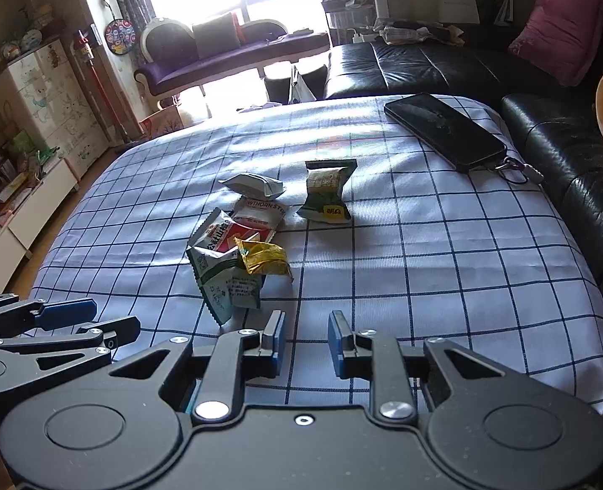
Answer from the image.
**Question:** What is the distance between the camera and the spot at (373, 318)? Give it in inches. Just the number.
**Answer:** 8.5

**Question:** What's the distance from my viewpoint to the spot at (345, 194)? Give it in inches. Just the number.
**Answer:** 12.0

**Question:** The spot at (464, 368) is less than 1.7 inches from camera, true? Write 1 for yes and 0 for no.
**Answer:** 0

**Question:** How much distance lies between the spot at (446, 36) and the spot at (345, 194), point to point? Give it in inches. Just the number.
**Answer:** 71.3

**Question:** Between the spot at (446, 36) and the spot at (223, 100), what's closest to the camera?
**Answer:** spot at (446, 36)

**Question:** Does the spot at (528, 39) lie farther from the camera than the spot at (257, 42)? Write 1 for yes and 0 for no.
**Answer:** 0

